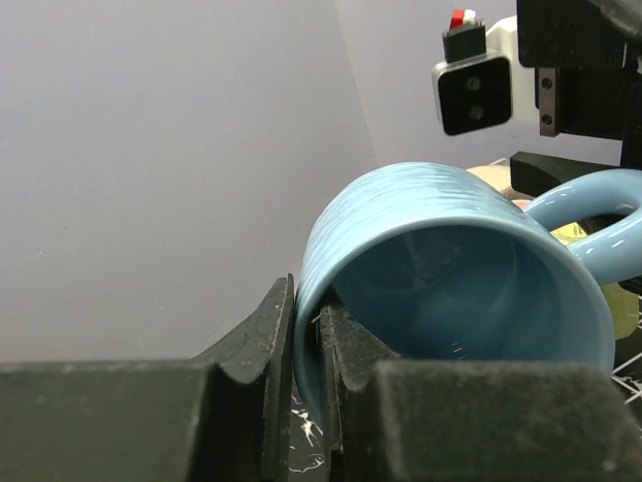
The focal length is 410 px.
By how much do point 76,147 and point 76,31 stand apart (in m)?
0.14

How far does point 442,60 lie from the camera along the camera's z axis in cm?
66.9

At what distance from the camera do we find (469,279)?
0.615 feet

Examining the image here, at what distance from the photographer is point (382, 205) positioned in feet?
0.41

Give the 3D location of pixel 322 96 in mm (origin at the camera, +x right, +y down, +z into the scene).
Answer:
(3, -273, 765)

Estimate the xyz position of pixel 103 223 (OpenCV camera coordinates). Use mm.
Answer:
(-288, -23, 528)

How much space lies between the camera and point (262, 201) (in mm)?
694

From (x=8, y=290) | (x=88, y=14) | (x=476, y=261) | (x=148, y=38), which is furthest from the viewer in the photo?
(x=148, y=38)

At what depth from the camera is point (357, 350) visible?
8.7 cm

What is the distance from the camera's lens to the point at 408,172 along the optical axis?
147 mm

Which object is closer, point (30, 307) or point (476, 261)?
point (476, 261)

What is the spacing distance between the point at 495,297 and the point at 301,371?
99 millimetres

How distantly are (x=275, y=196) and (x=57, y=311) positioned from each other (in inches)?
14.54

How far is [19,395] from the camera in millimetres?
32

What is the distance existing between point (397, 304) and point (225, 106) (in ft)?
1.76

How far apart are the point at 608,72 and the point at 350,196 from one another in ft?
0.47

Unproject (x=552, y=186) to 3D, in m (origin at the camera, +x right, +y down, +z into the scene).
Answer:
(0.116, -0.027, 0.204)

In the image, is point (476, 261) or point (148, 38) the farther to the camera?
point (148, 38)

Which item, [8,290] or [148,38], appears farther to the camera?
[148,38]

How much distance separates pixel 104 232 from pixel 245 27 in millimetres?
391

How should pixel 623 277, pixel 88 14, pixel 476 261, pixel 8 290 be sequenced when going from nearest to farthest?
pixel 623 277, pixel 476 261, pixel 8 290, pixel 88 14

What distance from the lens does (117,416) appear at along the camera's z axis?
31 millimetres

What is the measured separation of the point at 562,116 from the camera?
217mm
